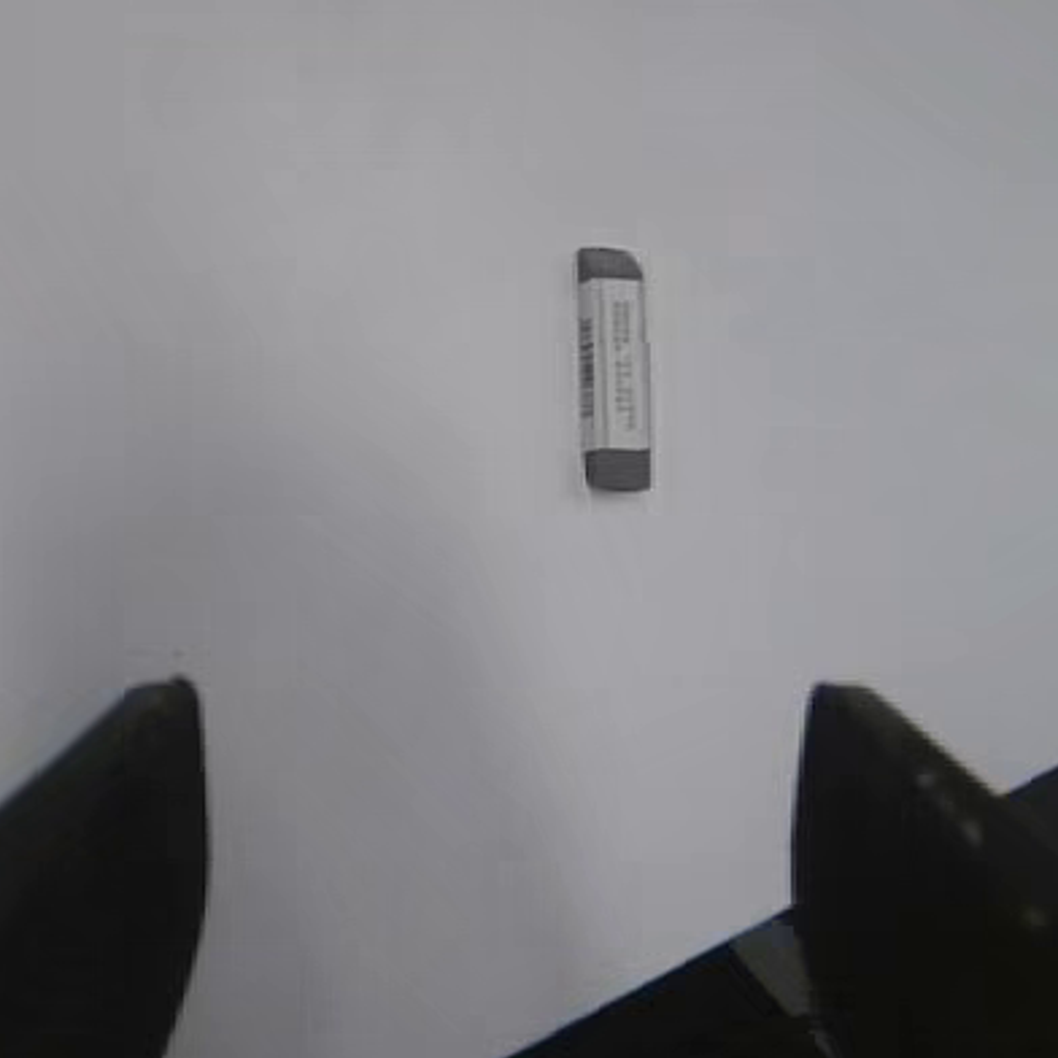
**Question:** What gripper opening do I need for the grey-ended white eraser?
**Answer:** Roughly 18 millimeters

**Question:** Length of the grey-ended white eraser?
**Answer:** Roughly 63 millimeters

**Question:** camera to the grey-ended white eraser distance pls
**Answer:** Roughly 340 millimeters

